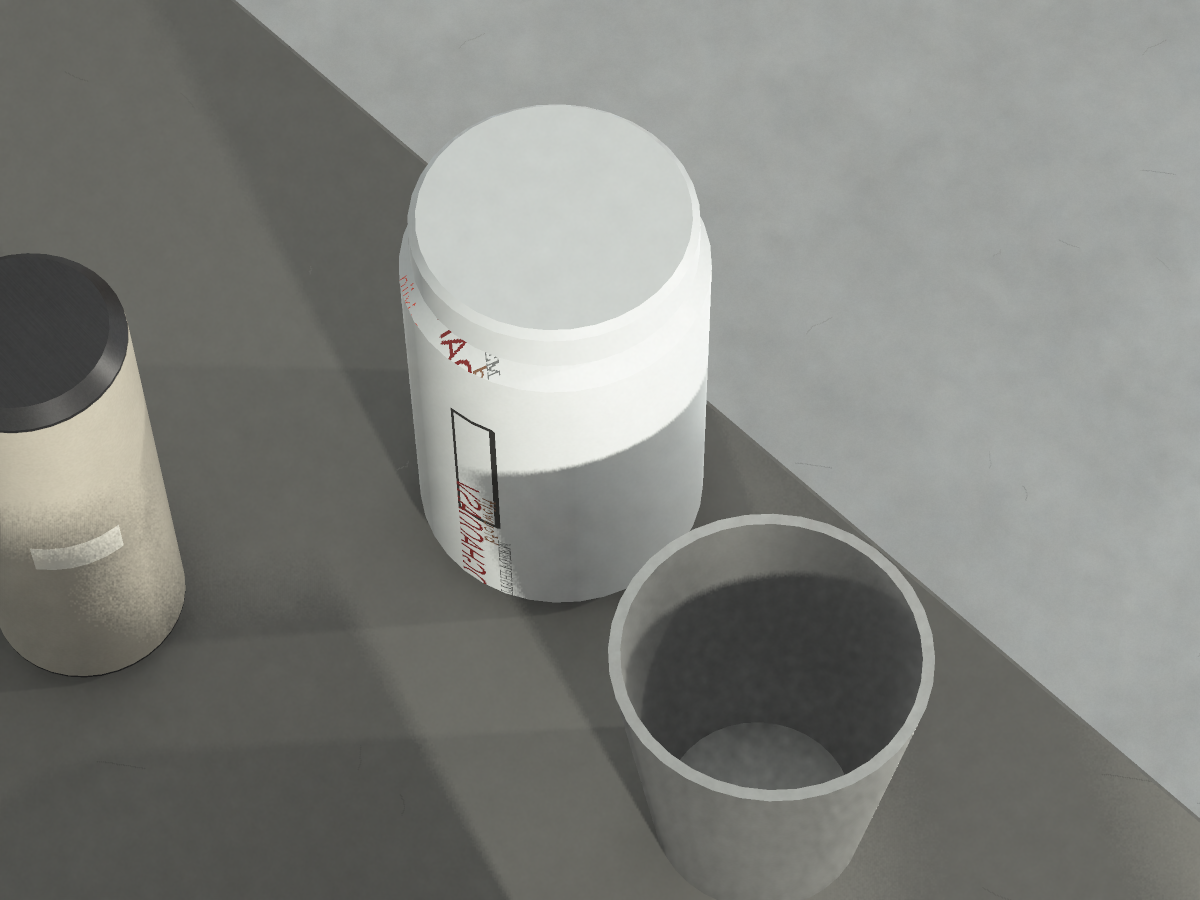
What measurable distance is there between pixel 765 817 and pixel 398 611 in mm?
160

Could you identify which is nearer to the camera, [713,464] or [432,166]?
[432,166]

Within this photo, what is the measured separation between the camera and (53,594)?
0.857m

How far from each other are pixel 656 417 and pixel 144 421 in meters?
0.131

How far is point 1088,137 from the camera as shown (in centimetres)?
179.5

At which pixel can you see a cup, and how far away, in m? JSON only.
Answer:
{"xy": [768, 698], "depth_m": 0.879}

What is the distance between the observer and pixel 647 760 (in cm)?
79.8

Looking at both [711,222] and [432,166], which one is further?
[711,222]

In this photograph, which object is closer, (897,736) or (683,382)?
(897,736)

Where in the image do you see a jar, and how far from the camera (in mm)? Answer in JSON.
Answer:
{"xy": [557, 349], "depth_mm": 805}

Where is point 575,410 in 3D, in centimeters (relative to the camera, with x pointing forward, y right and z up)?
(82.3, -0.6, 1.0)

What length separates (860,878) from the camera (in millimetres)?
867

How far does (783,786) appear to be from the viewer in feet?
2.877

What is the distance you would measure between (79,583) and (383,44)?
3.329 feet

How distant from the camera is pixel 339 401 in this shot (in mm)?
949

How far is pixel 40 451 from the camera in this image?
31.42 inches

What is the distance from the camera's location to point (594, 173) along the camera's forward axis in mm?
827

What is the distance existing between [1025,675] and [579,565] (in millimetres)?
127

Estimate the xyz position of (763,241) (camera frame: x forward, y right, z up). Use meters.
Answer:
(1.759, 0.088, 0.113)
